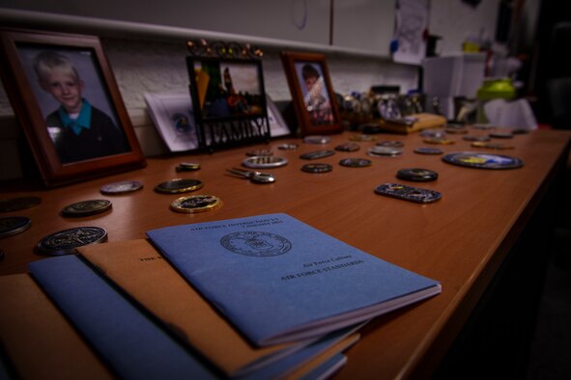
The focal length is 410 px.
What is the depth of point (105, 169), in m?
0.381
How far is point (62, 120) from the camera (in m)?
0.364
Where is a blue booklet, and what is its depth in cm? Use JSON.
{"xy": [286, 277], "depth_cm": 21.1}
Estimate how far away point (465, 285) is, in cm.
21.8
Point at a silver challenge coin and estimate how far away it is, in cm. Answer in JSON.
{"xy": [71, 240], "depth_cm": 25.5}
